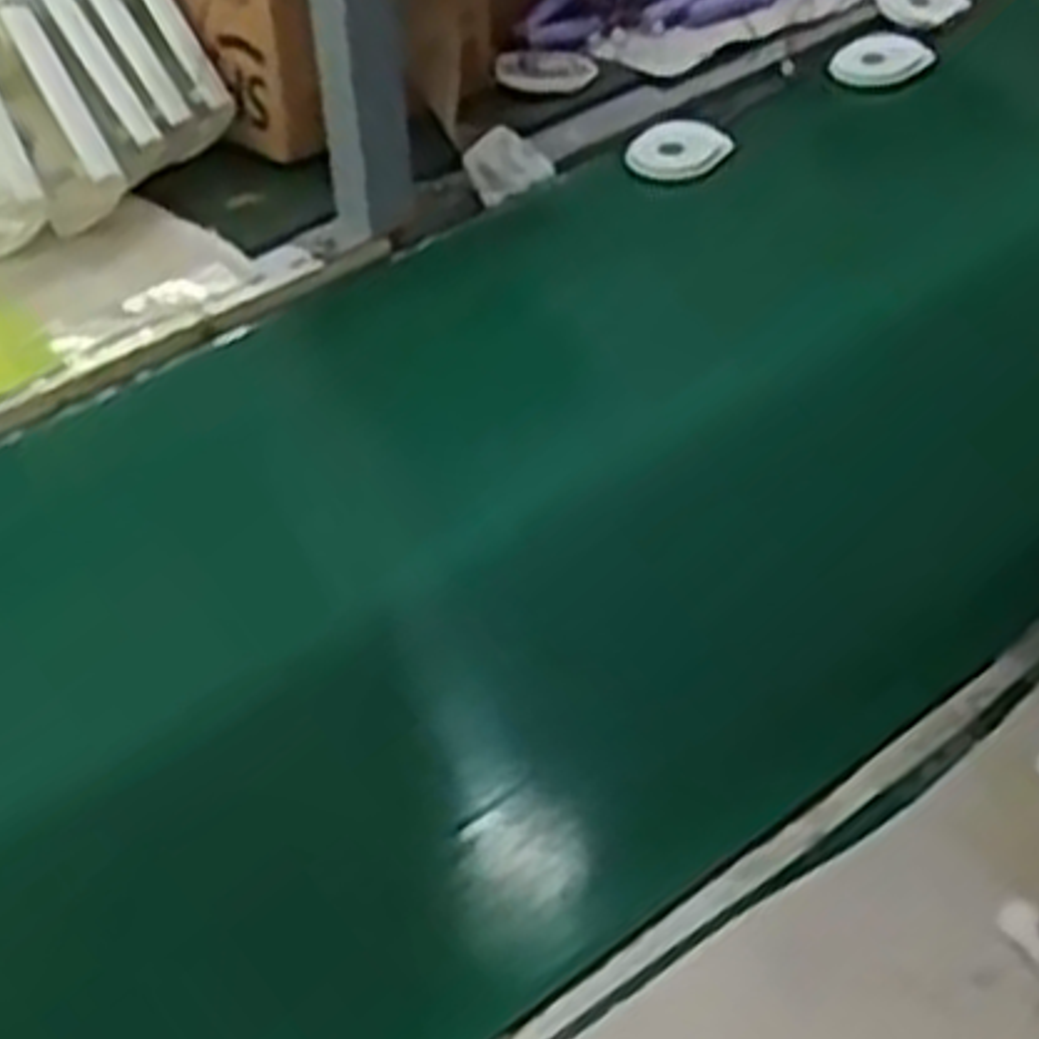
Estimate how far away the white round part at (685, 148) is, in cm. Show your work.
Edges: (625, 150), (734, 149)
True span ≈ 5.8 cm
Apparent span = √((734 - 625)² + (150 - 149)²) = 109 px
Focal length ≈ 1820 px
Depth = focal length · true span / apparent span = 1820 · 5.8 / 109 = 96.8 cm
